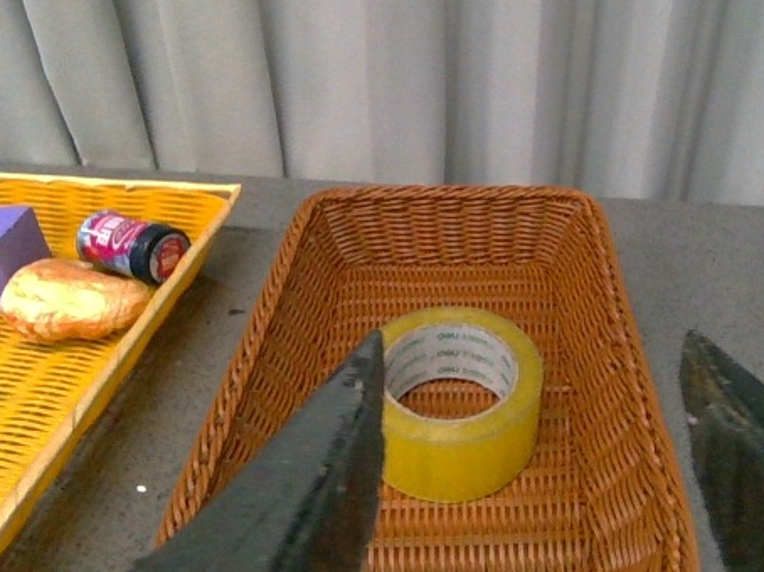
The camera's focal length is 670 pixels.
The brown wicker basket located at (593, 517) is located 0.31 metres from the end effector's fingertips.
